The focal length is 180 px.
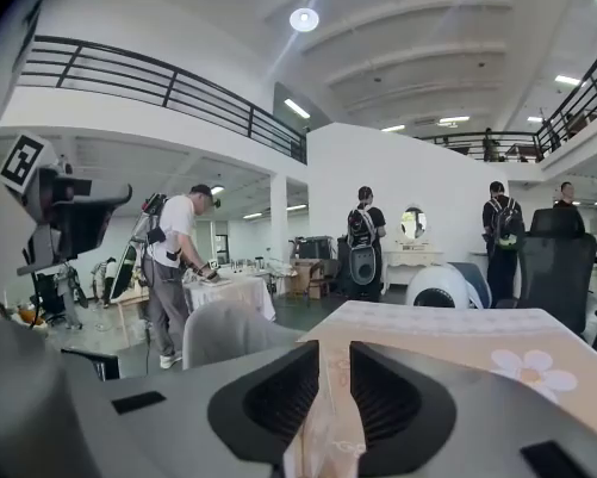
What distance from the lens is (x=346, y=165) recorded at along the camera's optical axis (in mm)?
3593

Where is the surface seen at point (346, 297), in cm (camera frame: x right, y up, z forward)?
(79.3, -99.2, 287.9)

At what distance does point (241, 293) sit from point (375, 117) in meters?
7.881

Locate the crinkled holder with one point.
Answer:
(323, 448)

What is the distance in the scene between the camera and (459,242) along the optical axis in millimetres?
2233

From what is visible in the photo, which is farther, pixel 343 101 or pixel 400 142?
pixel 343 101

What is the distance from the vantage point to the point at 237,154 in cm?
303.6

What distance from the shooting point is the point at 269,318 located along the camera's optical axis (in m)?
1.764

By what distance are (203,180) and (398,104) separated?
6.741 m

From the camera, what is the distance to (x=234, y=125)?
325.6 centimetres

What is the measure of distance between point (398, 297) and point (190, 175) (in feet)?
16.168

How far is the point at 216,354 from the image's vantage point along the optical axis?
0.529 metres

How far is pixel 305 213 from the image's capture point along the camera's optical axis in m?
6.788

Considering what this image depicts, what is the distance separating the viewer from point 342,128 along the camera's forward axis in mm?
3604

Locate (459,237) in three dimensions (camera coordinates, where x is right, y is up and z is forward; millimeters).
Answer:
(2589, 84, 2238)

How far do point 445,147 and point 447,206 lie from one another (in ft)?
8.552

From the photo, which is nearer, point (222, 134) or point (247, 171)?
point (222, 134)

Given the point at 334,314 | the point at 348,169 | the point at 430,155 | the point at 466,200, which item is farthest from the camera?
the point at 348,169
